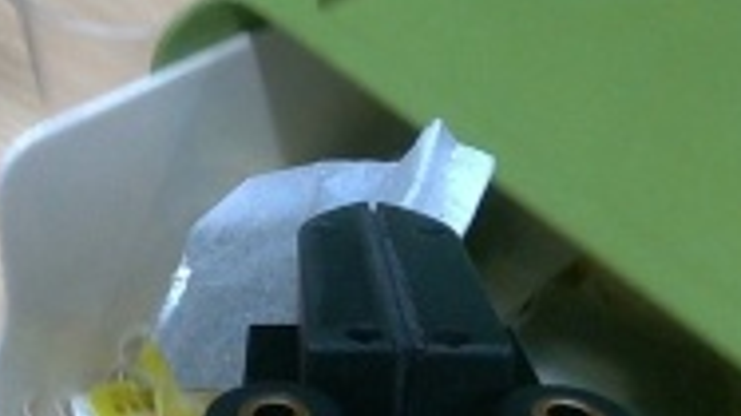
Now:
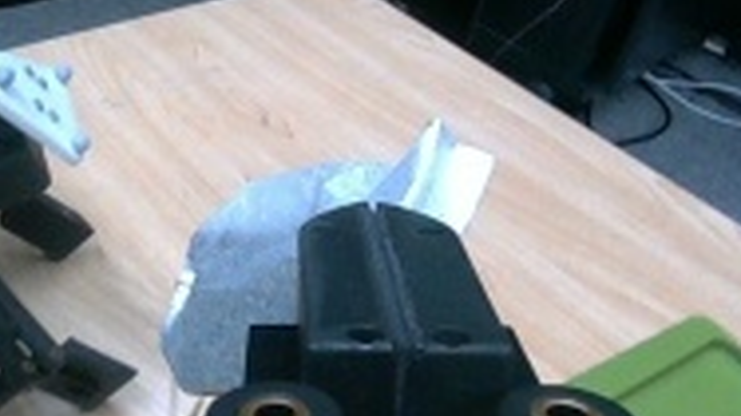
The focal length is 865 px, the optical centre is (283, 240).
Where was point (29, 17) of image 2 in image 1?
out of view
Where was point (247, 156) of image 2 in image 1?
out of view
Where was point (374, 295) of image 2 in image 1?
on the gripper
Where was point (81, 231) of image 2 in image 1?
out of view
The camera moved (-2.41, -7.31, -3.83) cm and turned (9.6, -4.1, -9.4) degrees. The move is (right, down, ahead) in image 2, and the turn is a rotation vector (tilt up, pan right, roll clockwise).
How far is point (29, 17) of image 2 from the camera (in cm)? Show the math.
In image 1: out of view, so can't triangulate
Depth by eye: about 170.0 cm
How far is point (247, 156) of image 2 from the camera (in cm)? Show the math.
In image 1: out of view, so can't triangulate
Depth by eye: about 50.8 cm
